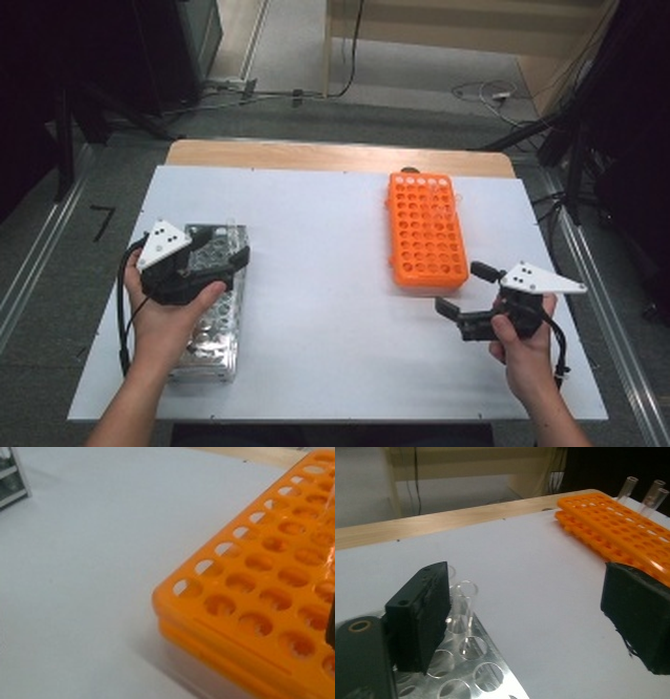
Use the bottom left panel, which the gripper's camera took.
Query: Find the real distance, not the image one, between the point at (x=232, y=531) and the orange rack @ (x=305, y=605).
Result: 0.077 m
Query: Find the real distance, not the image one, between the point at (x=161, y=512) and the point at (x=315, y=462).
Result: 0.149 m
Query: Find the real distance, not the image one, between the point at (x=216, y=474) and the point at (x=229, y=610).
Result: 0.258 m
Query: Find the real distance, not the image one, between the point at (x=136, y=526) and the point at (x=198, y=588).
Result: 0.155 m
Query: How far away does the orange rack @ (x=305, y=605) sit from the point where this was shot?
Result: 0.191 m
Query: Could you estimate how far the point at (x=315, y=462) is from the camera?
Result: 0.313 m
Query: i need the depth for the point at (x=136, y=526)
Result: 0.342 m
